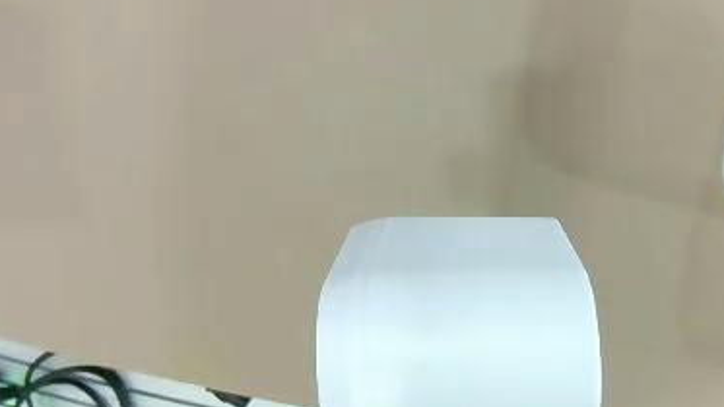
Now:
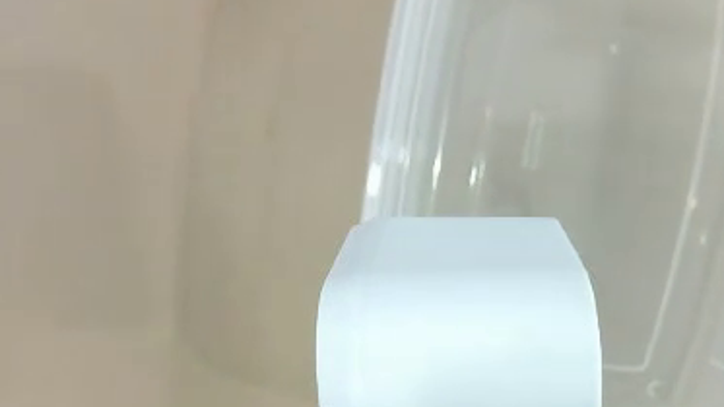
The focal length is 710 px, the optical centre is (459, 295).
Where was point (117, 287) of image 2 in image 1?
[452, 76]
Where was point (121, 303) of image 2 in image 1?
[455, 92]
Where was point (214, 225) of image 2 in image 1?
[565, 24]
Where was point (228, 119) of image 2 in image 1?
out of view
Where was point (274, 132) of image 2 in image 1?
out of view
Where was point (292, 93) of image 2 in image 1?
out of view
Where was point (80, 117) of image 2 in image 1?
out of view
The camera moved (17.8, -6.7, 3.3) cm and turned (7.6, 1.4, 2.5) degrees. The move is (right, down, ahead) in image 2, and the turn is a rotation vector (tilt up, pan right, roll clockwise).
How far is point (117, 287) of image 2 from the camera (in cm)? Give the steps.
Match in image 1: (452, 76)
Lens distortion: too large to triangulate
Depth by eye ≈ 37.4 cm
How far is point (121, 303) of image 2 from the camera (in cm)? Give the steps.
Match in image 1: (455, 92)
Lens distortion: too large to triangulate
Depth by eye ≈ 37.6 cm
